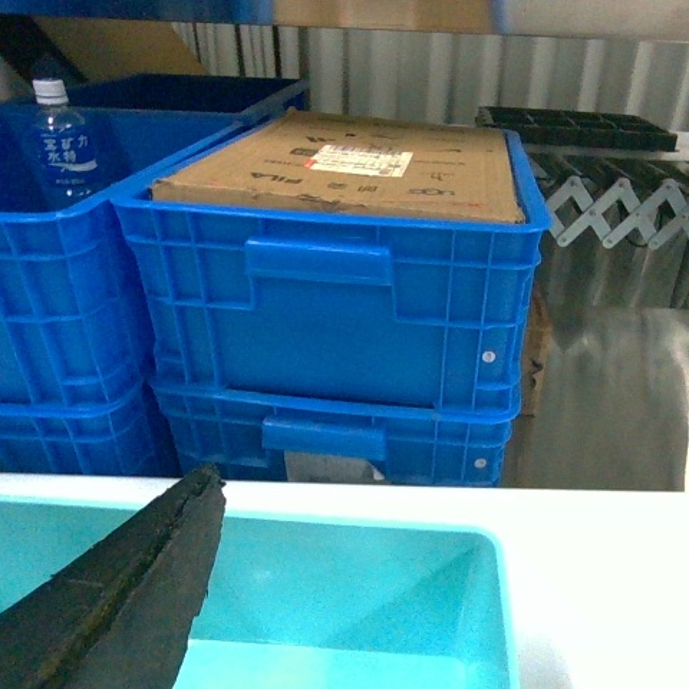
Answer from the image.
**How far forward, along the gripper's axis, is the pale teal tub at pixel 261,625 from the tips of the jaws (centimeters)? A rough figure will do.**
13 centimeters

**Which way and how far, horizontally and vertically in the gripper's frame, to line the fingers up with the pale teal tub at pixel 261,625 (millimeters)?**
Left by 94 millimeters, then down by 226 millimeters

